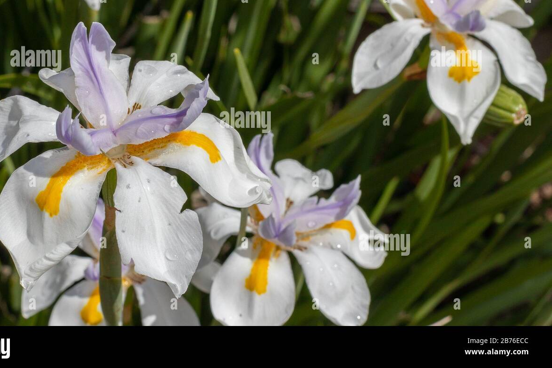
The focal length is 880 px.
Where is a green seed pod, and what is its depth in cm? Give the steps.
Location: (506, 108)
Edges: (488, 123), (520, 95)
Size in pixels = sqrt((520 - 488)**2 + (123 - 95)**2) = 43 px
Real size ~ 1.6 cm
Depth = focal length * real size / size in pixels = 880 * 1.6 / 43 = 32.7 cm
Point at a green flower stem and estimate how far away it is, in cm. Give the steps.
Location: (111, 259)
Edges: (108, 173), (112, 325)
Size in pixels = sqrt((112 - 108)**2 + (325 - 173)**2) = 152 px
Real size ~ 4.3 cm
Depth = focal length * real size / size in pixels = 880 * 4.3 / 152 = 24.9 cm
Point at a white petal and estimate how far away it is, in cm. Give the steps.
Location: (56, 213)
Edges: (16, 267), (79, 155)
Size in pixels = sqrt((79 - 16)**2 + (267 - 155)**2) = 129 px
Real size ~ 3.4 cm
Depth = focal length * real size / size in pixels = 880 * 3.4 / 129 = 23.2 cm
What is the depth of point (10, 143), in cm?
24.0
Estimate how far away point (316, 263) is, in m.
0.296
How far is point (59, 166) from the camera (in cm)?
23.9
